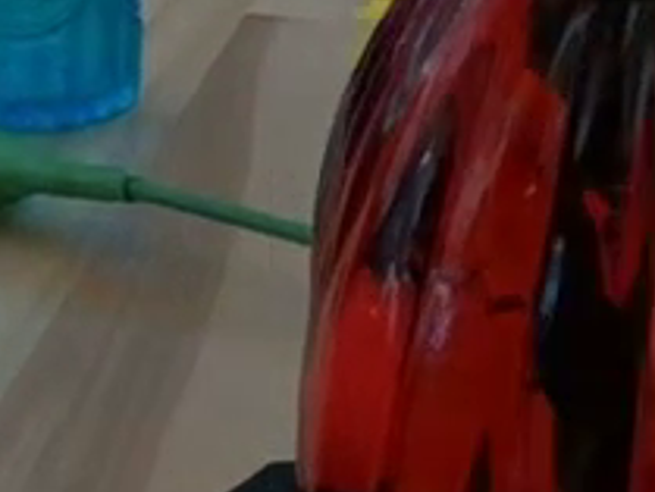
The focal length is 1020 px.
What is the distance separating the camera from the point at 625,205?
0.062 m

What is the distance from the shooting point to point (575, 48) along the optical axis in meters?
0.065

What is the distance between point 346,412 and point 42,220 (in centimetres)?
17.1

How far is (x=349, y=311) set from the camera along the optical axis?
0.071 m

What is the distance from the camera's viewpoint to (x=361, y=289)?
0.070 metres

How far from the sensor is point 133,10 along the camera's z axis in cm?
28.2

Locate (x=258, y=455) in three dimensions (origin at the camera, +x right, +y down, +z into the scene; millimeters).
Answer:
(-10, 33, 159)

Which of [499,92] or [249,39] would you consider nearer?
[499,92]

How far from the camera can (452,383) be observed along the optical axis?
65 mm

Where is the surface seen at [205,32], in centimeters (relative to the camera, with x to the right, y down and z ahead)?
(-3.9, -7.0, 35.5)

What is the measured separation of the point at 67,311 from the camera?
197 mm

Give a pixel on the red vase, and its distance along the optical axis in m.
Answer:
(603, 302), 0.062 m

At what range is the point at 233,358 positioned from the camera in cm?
18.4

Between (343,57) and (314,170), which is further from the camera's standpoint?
(343,57)

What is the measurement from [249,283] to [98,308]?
2.9cm

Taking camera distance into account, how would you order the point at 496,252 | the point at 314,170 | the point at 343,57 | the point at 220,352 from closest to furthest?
the point at 496,252, the point at 220,352, the point at 314,170, the point at 343,57

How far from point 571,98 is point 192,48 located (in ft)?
0.942
